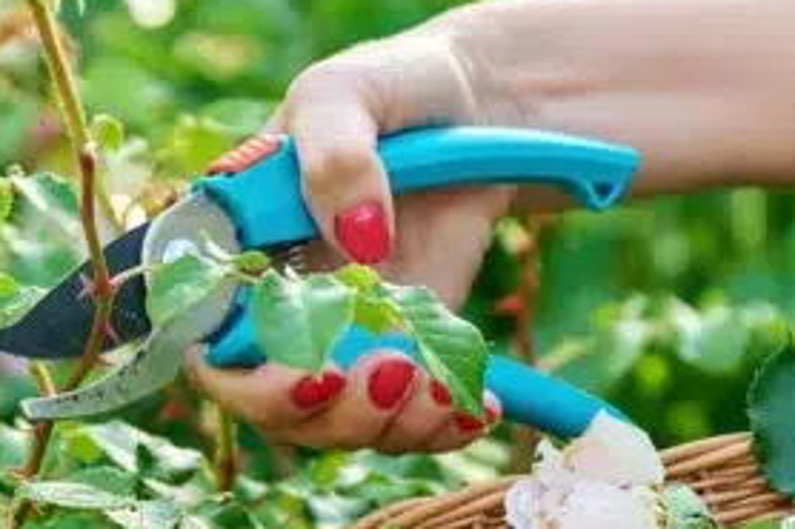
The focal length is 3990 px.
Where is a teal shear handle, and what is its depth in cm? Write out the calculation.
Pixel: (430, 167)
Edge pixels: (195, 190), (607, 207)
Size in pixels = sqrt((607 - 195)**2 + (207 - 190)**2) = 412 px
Real size ~ 12.2 cm
Depth = focal length * real size / size in pixels = 3990 * 12.2 / 412 = 118.2 cm
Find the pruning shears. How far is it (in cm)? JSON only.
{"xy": [281, 235], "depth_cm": 116.1}
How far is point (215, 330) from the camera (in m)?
1.14
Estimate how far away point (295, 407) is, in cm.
115.4
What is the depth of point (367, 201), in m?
1.16
